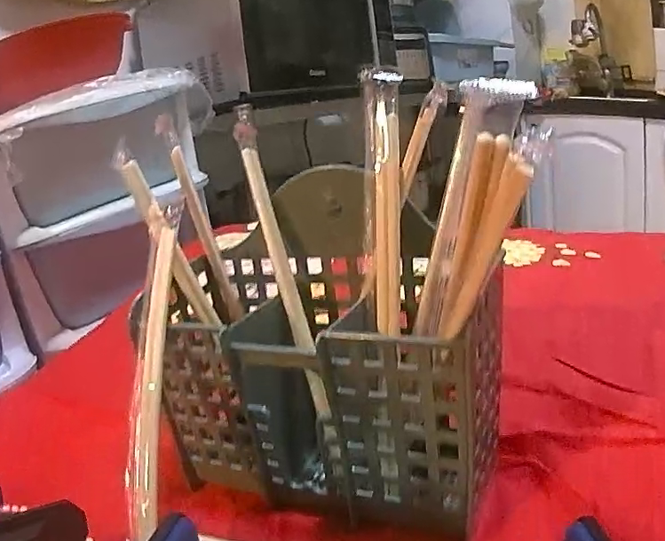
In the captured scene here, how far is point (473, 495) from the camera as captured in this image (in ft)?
0.727

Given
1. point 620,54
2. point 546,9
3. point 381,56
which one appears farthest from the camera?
point 546,9

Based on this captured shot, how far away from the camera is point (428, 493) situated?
226mm

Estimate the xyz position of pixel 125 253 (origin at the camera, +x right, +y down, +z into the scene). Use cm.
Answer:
(-31.5, -3.6, 79.6)

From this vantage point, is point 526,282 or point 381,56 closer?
point 526,282

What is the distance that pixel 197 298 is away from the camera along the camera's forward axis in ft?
0.971

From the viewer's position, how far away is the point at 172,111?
0.837m

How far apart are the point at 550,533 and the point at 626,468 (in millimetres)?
59

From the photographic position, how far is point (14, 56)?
65.6 centimetres

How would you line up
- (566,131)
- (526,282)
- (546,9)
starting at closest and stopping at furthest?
(526,282) → (566,131) → (546,9)

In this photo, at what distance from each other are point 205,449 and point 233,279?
0.326ft

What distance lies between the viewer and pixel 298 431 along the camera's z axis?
0.270 meters

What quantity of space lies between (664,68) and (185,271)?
220.3 cm

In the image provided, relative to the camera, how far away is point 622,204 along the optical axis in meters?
1.600

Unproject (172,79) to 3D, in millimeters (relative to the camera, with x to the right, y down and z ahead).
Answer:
(-246, -303, 786)

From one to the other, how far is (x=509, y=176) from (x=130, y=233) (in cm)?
73.6

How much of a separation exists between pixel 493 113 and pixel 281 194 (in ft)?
0.510

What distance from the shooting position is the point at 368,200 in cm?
25.3

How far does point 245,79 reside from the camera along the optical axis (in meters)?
0.904

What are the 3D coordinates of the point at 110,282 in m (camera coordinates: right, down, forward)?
(-0.339, 0.007, 0.789)

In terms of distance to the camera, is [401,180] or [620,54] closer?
[401,180]

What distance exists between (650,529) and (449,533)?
97 millimetres

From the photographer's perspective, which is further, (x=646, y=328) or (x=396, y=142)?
(x=646, y=328)
